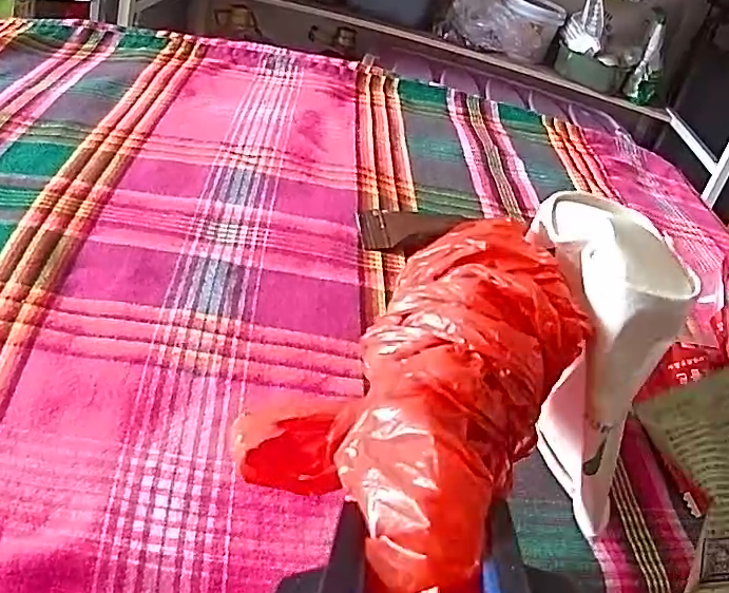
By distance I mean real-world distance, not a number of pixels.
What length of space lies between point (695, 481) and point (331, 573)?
0.527ft

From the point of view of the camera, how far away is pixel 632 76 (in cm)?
114.9

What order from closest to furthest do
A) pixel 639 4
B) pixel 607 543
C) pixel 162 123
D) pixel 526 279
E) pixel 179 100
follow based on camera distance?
pixel 526 279, pixel 607 543, pixel 162 123, pixel 179 100, pixel 639 4

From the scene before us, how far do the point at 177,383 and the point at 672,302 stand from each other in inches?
5.66

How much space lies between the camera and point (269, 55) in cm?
44.8

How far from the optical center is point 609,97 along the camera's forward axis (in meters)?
1.161

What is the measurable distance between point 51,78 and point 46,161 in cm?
11.5

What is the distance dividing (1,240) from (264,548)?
0.163m

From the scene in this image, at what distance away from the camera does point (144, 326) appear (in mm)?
209

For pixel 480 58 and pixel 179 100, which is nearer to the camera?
pixel 179 100

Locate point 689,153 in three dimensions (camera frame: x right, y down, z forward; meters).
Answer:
(0.610, -0.284, 1.106)

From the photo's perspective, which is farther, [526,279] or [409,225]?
[409,225]

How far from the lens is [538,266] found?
0.493 ft

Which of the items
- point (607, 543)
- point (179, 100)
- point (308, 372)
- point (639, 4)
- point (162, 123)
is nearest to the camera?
point (607, 543)

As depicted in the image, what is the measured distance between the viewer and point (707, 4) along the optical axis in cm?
115.3

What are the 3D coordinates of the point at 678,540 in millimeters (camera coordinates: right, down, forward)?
(102, 79, 183)

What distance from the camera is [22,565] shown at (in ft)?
0.435

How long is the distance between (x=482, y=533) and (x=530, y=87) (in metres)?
1.253

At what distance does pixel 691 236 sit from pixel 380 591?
365 mm

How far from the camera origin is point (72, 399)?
0.179m

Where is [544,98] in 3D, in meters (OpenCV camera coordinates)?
(0.348, -0.396, 1.207)

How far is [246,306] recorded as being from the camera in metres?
0.230
